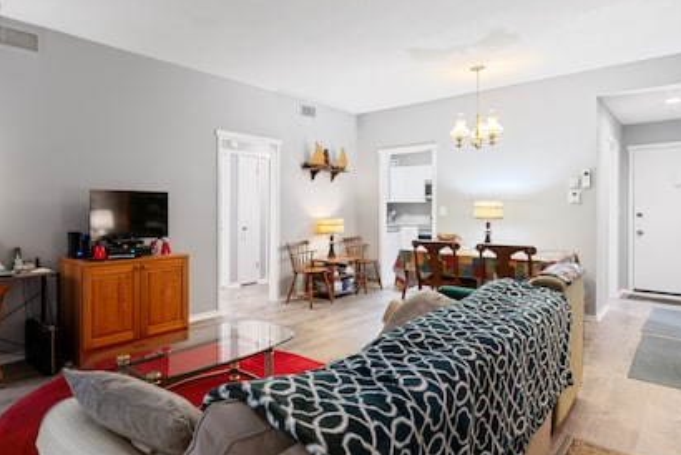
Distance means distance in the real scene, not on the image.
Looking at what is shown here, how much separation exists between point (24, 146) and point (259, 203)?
466cm

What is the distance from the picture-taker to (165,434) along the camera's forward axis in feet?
3.38

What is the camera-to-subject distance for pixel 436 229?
6.54 meters

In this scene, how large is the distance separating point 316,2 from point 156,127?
6.85 ft

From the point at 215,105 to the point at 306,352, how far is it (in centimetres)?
291

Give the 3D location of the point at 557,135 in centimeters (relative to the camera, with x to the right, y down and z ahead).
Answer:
(246, -110, 566)

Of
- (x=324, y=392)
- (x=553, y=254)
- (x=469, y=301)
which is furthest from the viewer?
(x=553, y=254)

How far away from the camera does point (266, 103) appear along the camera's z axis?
216 inches

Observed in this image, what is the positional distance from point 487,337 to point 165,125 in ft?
12.6

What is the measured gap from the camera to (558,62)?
500 centimetres

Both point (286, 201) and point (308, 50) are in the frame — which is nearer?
point (308, 50)

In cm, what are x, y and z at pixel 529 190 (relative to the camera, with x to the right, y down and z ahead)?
(223, -48, 586)

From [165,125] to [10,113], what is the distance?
4.77 ft

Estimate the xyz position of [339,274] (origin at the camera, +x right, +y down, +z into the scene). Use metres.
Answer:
(-0.07, 0.66, 6.29)

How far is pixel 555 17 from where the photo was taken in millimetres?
3768

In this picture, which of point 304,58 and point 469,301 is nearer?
point 469,301

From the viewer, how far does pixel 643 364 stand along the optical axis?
405 centimetres

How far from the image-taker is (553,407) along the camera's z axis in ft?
8.35

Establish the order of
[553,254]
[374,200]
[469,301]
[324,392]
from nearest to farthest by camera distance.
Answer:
1. [324,392]
2. [469,301]
3. [553,254]
4. [374,200]

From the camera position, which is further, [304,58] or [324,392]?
[304,58]

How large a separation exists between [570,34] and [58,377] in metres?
5.05

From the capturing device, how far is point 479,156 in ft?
20.3

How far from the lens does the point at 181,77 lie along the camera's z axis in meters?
4.43
